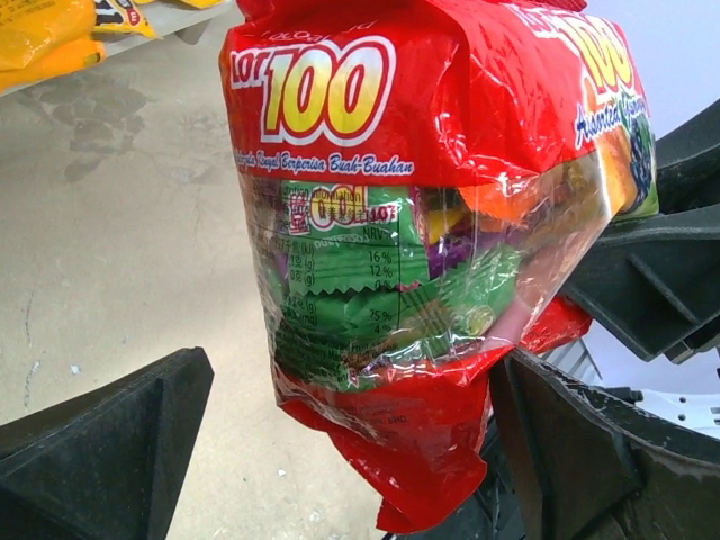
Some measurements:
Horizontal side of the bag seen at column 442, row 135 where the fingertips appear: left
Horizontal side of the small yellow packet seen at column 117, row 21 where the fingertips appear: right
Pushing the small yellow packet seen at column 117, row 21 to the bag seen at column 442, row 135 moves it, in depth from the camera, closer
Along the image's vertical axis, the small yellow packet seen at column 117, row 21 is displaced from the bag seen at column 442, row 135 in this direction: up.
